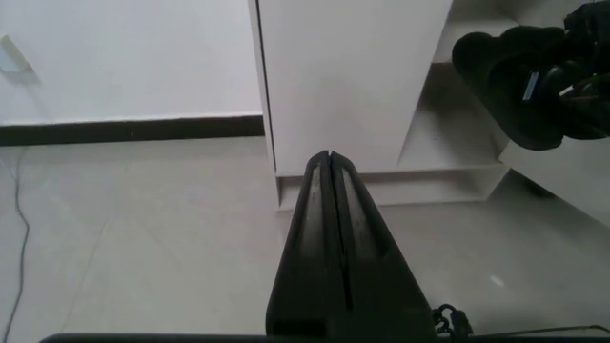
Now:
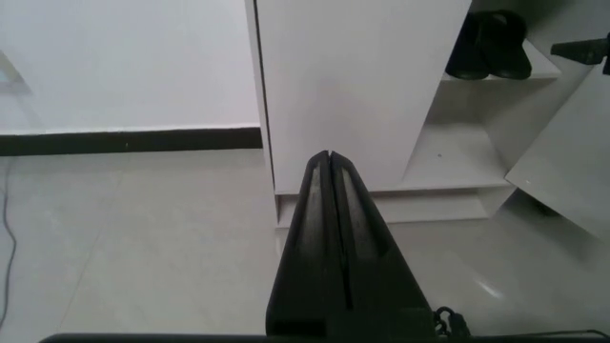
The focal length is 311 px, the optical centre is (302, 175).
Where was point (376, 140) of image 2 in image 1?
[372, 121]
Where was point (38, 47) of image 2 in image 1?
[47, 38]
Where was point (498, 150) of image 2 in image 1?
[490, 133]
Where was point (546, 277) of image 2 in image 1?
[537, 255]
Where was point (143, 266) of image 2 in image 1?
[150, 248]
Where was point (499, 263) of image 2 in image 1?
[493, 242]
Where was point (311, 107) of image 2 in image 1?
[309, 88]
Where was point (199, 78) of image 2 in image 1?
[202, 68]
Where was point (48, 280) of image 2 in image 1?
[60, 262]
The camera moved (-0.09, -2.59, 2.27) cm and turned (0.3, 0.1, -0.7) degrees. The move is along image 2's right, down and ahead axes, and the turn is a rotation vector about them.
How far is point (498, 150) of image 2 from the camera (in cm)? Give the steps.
Same point in image 1: (490, 133)
Lens distortion: small
Corrected for the turn = (490, 133) rotated by (-0.3, -0.1, 0.7) degrees = (490, 137)
Parallax in y = 137 - 150 = -13 px
Pixels from centre = 137 - 175 = -38 px
Depth = (focal length * move down - pixels from centre * move ahead) / parallax = (311 * (-2.59) - (-38) * 2.27) / (-13) = (-805.49 - (-86.26)) / (-13) = -719.23 / (-13) = 55.3 cm
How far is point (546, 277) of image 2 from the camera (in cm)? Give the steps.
Same point in image 1: (537, 255)
Lens distortion: too large to triangulate
Depth ≈ 55.0 cm
